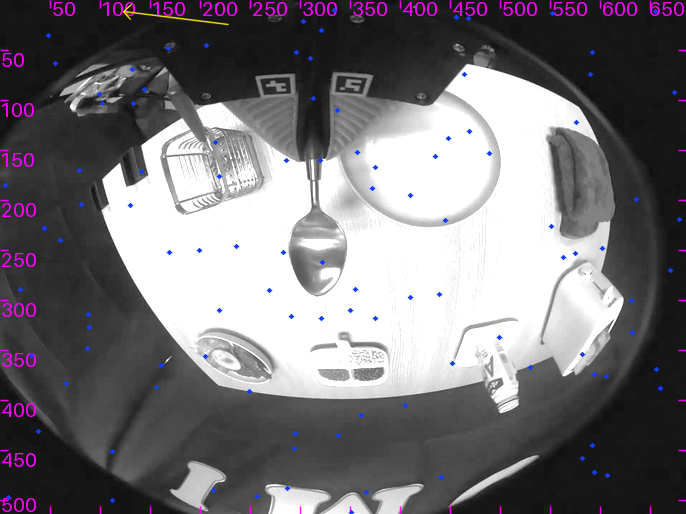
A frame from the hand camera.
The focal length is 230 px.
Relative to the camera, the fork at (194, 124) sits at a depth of 12.3 centimetres.
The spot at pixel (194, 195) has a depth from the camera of 26.5 centimetres.
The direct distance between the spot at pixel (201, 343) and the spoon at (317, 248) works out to 48.8 centimetres.
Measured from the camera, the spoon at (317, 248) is 14.1 centimetres away.
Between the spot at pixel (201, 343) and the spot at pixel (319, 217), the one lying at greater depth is the spot at pixel (201, 343).
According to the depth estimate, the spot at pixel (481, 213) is 25.0 centimetres from the camera.
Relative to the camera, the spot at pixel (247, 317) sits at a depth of 39.5 centimetres.
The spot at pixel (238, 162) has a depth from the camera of 21.7 centimetres.
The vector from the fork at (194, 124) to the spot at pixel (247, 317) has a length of 37.8 centimetres.
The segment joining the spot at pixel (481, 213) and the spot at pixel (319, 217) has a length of 22.6 centimetres.
